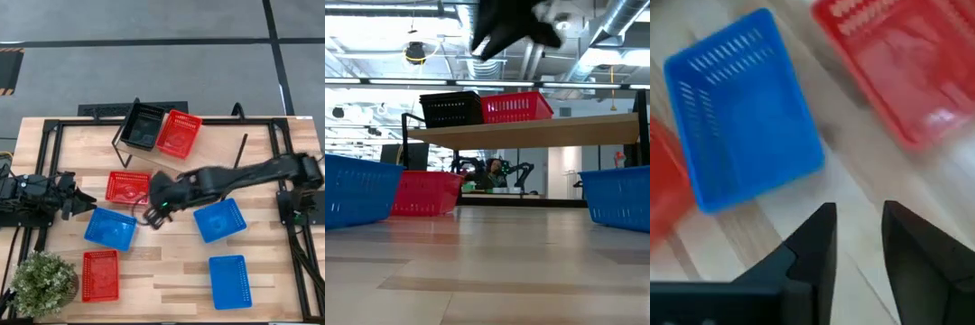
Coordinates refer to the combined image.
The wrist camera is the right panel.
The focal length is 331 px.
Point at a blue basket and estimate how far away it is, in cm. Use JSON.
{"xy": [745, 108], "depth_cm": 34.2}
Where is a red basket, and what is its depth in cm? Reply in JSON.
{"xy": [927, 46], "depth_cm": 30.7}
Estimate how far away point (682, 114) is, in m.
0.298
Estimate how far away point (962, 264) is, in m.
0.065
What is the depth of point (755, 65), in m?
0.347
